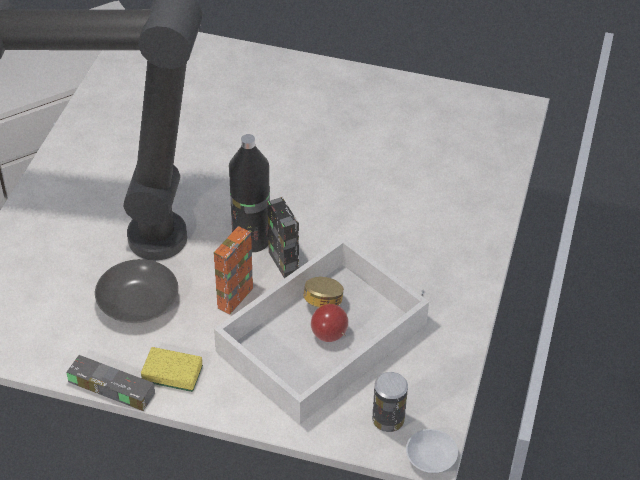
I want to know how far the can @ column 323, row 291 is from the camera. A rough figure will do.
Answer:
2.8 metres
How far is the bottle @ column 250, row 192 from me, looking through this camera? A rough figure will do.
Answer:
2.8 metres
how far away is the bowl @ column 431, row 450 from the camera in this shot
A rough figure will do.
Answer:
2.6 metres
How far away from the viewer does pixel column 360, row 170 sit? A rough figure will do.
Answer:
3.1 metres
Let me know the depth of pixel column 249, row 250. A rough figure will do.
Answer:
2.8 metres
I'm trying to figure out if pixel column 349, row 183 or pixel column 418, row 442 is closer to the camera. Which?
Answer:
pixel column 418, row 442
